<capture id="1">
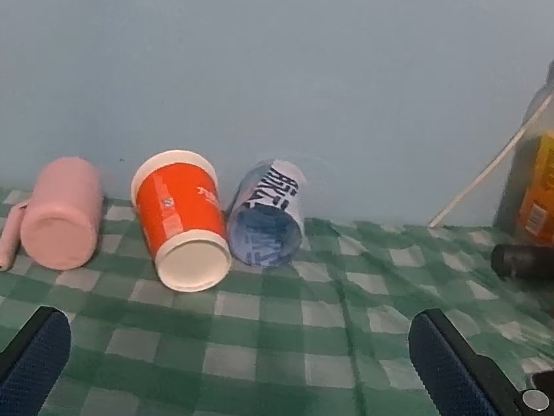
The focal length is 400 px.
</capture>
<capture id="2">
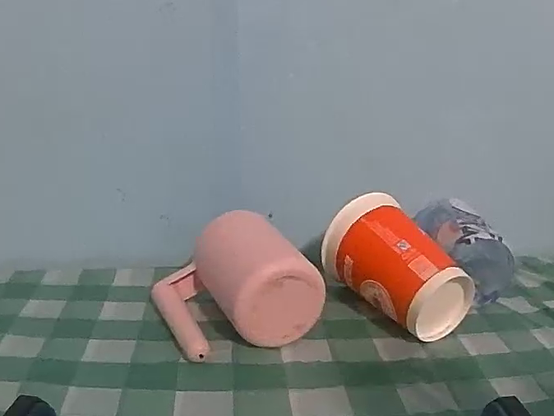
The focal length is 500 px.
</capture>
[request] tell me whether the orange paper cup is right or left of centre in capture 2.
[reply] right
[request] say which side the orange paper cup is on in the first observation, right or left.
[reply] left
